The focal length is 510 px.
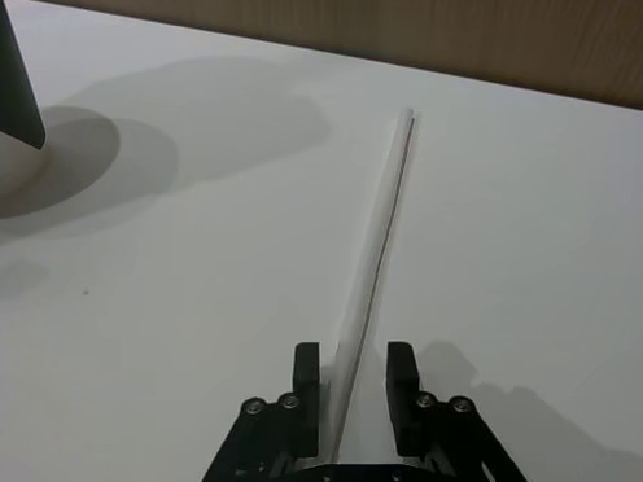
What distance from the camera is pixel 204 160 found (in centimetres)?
26.4

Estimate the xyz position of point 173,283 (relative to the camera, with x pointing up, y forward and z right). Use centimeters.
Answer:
(-1.7, 20.8, -6.1)

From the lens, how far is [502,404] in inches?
6.84

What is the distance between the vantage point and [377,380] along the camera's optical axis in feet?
0.59

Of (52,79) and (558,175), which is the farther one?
(52,79)

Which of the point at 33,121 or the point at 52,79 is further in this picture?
the point at 52,79

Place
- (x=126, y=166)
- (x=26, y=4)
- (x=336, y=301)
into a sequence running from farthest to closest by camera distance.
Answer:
(x=26, y=4), (x=126, y=166), (x=336, y=301)

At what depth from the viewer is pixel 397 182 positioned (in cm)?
25.2

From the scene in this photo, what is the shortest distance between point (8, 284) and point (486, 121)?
251mm

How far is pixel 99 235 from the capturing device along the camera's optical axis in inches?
8.92

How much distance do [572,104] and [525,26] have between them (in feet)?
0.17

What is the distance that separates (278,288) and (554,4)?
217mm

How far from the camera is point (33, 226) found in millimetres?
230

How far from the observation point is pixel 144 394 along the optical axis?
175mm

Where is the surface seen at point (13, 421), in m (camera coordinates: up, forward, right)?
(-0.061, 0.168, -0.103)

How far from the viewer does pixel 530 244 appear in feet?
0.74

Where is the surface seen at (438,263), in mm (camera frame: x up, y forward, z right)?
(-10, 217, 50)

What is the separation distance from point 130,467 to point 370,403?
0.266 ft

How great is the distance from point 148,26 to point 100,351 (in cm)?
28.0

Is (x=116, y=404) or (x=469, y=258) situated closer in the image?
(x=116, y=404)

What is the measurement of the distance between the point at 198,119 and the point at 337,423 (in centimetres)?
19.2

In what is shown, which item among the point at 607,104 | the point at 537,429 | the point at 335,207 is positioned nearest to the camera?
the point at 537,429

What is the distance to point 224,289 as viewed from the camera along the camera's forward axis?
0.21m
